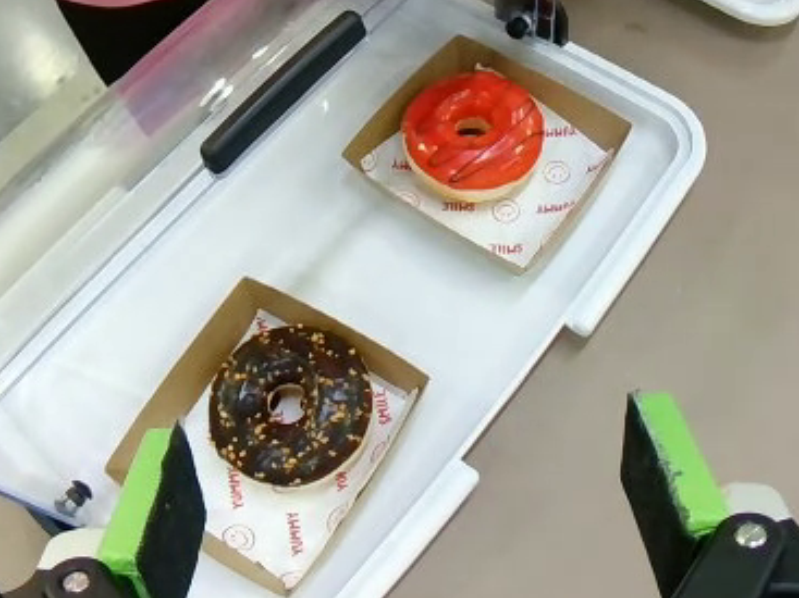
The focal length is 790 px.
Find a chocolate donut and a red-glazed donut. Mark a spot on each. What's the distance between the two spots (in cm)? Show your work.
Chocolate donut: pixel (294, 453), depth ~ 40.3 cm
Red-glazed donut: pixel (473, 127), depth ~ 51.0 cm
Difference in the image plane ~ 20.9 cm
Depth difference = 51.0 - 40.3 = 10.7 cm
Distance = sqrt(difference in the image plane**2 + depth difference**2) = sqrt(20.9**2 + 10.7**2) = 23.5 cm
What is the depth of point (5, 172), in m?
1.73
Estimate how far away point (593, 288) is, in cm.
44.5
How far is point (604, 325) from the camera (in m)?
0.46
